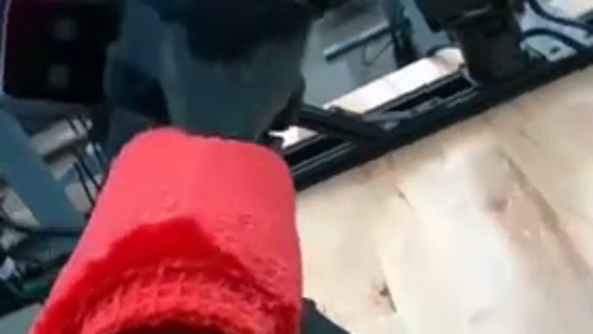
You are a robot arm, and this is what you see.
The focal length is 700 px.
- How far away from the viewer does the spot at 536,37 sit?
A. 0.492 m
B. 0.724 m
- B. 0.724 m
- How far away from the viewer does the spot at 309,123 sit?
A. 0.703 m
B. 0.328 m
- A. 0.703 m
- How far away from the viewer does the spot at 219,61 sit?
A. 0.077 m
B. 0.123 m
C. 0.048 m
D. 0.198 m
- D. 0.198 m
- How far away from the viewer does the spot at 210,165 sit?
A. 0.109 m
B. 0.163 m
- A. 0.109 m
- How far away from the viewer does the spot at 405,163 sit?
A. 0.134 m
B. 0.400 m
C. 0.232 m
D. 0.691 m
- D. 0.691 m
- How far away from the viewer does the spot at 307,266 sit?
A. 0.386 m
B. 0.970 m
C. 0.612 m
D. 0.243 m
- C. 0.612 m
